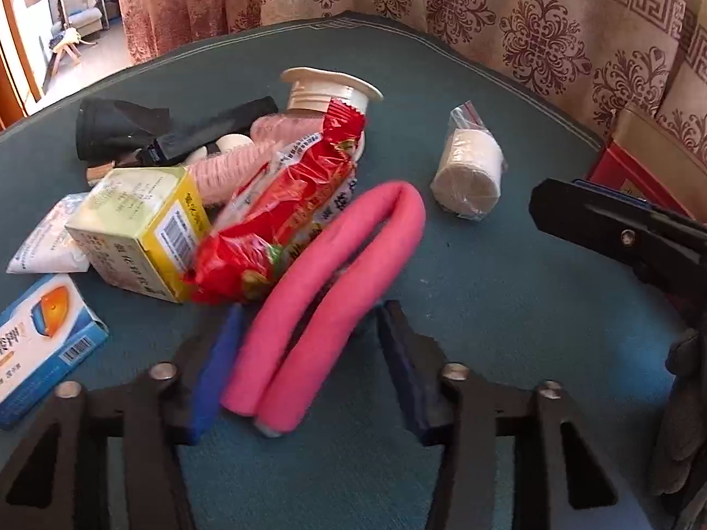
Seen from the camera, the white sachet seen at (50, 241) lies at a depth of 13.5cm.
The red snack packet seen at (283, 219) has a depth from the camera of 12.7cm.
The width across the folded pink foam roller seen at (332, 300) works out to 3.0cm.
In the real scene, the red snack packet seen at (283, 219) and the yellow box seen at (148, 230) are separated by 5.3cm, point to point.
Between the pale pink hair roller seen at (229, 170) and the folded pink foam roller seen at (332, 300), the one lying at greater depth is the pale pink hair roller.
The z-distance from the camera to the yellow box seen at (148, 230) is 11.5cm.
